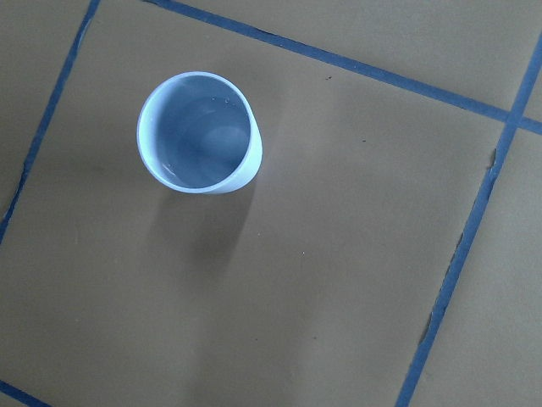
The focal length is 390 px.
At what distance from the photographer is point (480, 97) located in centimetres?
33.2

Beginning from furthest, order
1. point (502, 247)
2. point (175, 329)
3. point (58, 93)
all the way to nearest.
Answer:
point (58, 93), point (175, 329), point (502, 247)

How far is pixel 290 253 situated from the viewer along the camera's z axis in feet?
1.127

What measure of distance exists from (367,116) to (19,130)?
33.2cm

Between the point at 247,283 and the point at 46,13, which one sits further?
the point at 46,13

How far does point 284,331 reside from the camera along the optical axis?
1.116ft

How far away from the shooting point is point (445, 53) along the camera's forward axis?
337 mm

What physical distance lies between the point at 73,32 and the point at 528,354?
19.64 inches

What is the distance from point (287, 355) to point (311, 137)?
0.191m

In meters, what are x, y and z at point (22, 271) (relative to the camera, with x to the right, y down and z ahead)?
(-0.238, 0.066, 0.372)

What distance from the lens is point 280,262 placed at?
0.344 meters

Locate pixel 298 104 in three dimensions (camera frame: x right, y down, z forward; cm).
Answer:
(2.4, -8.7, 35.0)

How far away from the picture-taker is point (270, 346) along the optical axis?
341 mm

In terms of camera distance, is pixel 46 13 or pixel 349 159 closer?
pixel 349 159

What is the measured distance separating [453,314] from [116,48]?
0.386 meters

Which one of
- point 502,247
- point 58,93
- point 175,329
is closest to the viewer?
point 502,247

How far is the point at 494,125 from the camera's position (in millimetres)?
329

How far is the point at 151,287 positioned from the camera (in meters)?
0.357

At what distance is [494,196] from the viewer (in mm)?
326

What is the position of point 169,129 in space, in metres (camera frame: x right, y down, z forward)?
(-0.077, -0.055, 0.297)

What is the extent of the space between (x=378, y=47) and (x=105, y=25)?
25.9cm

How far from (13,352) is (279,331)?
255 millimetres

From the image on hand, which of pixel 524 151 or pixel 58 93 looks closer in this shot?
pixel 524 151
